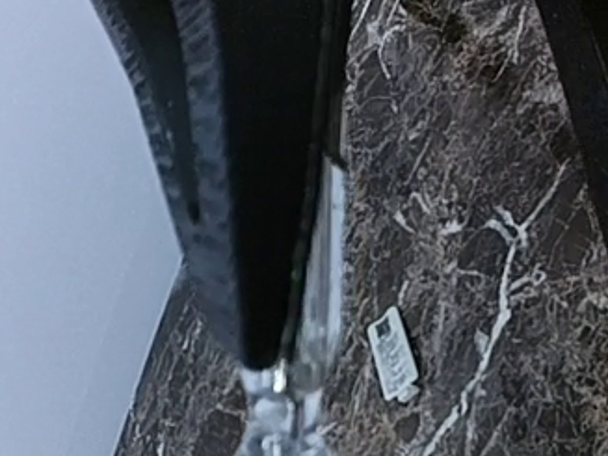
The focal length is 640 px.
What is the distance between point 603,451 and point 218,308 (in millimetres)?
230

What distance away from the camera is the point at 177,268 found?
0.649 metres

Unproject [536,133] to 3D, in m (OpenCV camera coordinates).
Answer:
(0.129, -0.054, 0.337)

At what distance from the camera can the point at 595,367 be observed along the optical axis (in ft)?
0.832

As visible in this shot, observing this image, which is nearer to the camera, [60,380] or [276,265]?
[276,265]

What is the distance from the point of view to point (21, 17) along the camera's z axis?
22.07 inches

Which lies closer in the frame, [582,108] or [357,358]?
[582,108]

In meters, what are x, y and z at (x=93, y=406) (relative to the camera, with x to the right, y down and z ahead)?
(-0.208, 0.174, 0.589)

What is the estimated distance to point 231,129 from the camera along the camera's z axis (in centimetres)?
5.0

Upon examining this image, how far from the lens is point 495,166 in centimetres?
35.1

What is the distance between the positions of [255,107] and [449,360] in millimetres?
291

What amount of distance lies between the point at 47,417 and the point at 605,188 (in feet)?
1.903

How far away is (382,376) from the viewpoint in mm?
340

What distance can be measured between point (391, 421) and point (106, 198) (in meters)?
0.393

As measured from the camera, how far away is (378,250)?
0.397 m

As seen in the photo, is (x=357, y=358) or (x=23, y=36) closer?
(x=357, y=358)

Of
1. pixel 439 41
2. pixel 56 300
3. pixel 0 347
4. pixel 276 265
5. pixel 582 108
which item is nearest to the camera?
pixel 276 265

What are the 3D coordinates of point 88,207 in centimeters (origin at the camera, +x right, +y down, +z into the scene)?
(-20.9, -2.2, 59.7)

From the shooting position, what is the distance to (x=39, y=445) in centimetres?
55.4

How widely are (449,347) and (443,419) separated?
3.9 cm

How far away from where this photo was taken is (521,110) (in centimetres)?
35.2

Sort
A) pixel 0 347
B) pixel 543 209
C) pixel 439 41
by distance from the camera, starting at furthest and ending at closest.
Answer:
pixel 0 347 > pixel 439 41 > pixel 543 209

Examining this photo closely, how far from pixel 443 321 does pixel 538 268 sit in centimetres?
6.0
